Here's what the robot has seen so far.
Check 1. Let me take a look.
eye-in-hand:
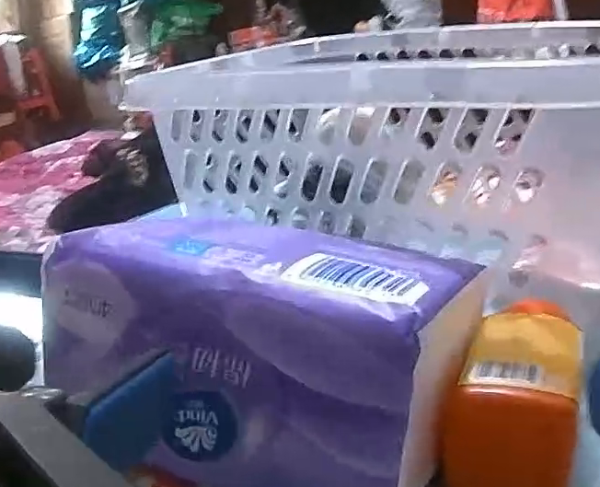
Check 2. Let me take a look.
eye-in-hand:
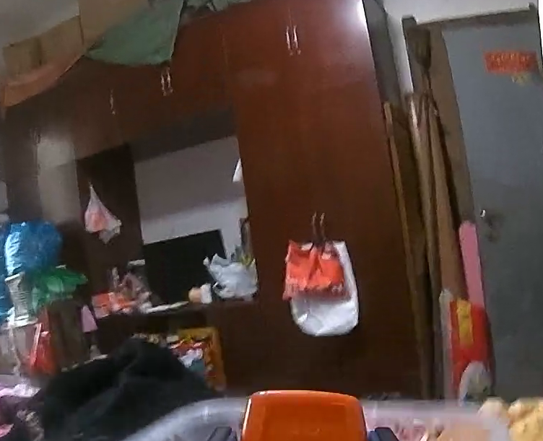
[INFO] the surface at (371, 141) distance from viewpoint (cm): 248.2
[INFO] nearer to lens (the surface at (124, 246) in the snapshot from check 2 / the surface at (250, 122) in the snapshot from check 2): surface at (250, 122) in the snapshot from check 2
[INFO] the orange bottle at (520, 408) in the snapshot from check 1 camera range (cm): 17.5
